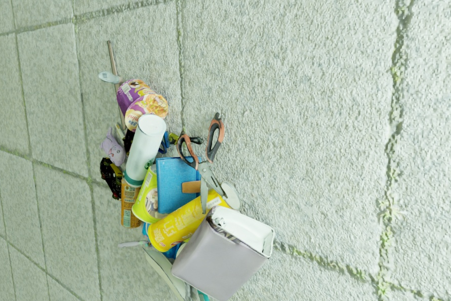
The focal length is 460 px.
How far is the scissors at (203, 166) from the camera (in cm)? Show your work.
Edges: (218, 113), (203, 213)
True size across the line of sight: about 21.3 cm
Size in the image = sqrt((218 - 203)^2 + (213 - 113)^2) = 101 px
Depth = focal length * true size / size in the image = 460 * 21.3 / 101 = 97.0 cm
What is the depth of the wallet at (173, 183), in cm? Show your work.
Edges: (168, 157), (168, 213)
True size across the line of sight: about 13.0 cm
Size in the image = 213 - 157 = 56 px
Depth = focal length * true size / size in the image = 460 * 13.0 / 56 = 106.8 cm
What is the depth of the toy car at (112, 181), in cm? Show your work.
Edges: (100, 160), (121, 197)
True size across the line of sight: about 12.1 cm
Size in the image = sqrt((121 - 100)^2 + (197 - 160)^2) = 43 px
Depth = focal length * true size / size in the image = 460 * 12.1 / 43 = 129.4 cm
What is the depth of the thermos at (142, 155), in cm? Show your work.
Edges: (155, 114), (134, 187)
True size across the line of sight: about 18.6 cm
Size in the image = sqrt((155 - 134)^2 + (187 - 114)^2) = 76 px
Depth = focal length * true size / size in the image = 460 * 18.6 / 76 = 112.6 cm
